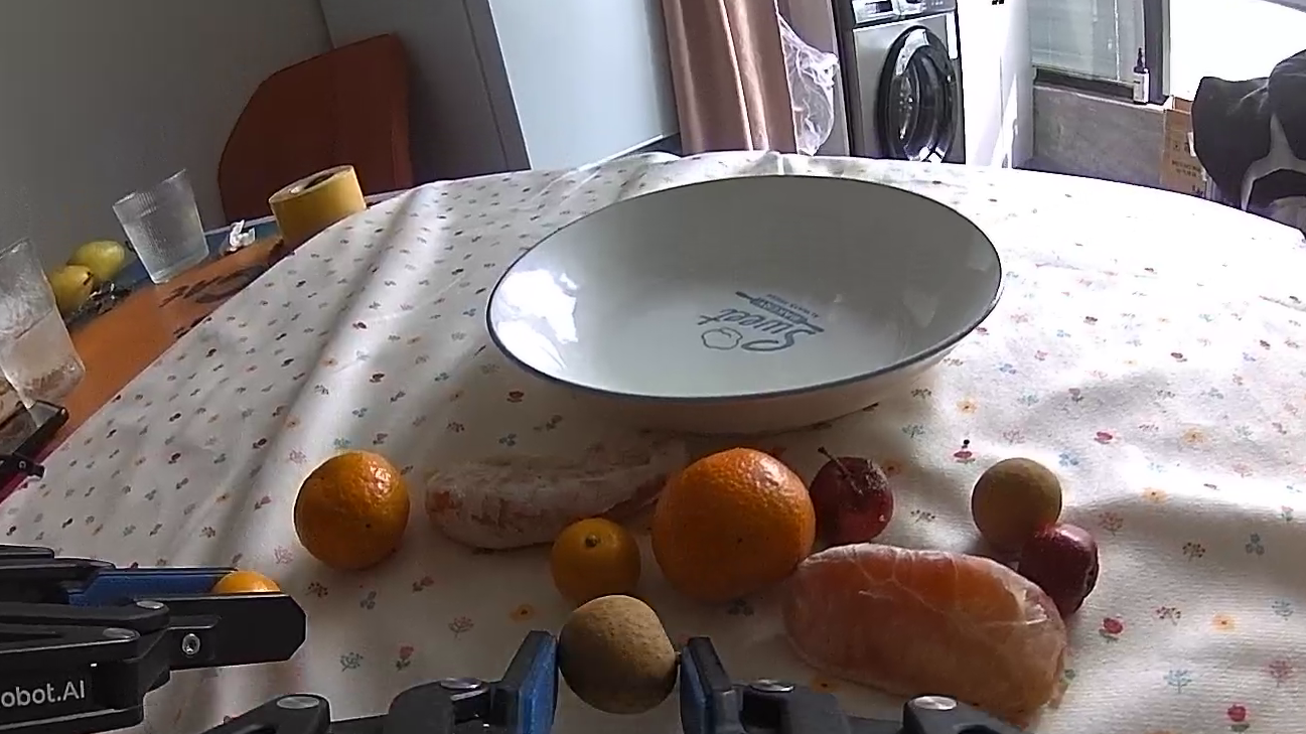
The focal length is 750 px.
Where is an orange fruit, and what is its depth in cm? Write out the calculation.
Pixel: (733, 522)
Endpoints: (654, 549), (808, 498)
Size in pixels = √((808 − 654)² + (549 − 498)²) = 162 px
Physical size ≈ 4.2 cm
Distance = focal length × physical size ÷ size in pixels = 750 × 4.2 ÷ 162 = 19.4 cm
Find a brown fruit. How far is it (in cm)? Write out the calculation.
Pixel: (615, 653)
Endpoints: (588, 603), (644, 711)
Size in pixels = √((644 − 588)² + (711 − 603)²) = 122 px
Physical size ≈ 2.2 cm
Distance = focal length × physical size ÷ size in pixels = 750 × 2.2 ÷ 122 = 13.5 cm
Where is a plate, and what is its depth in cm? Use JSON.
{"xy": [761, 304], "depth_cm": 31.9}
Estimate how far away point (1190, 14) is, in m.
1.591
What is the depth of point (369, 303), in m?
0.391
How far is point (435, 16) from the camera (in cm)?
95.6
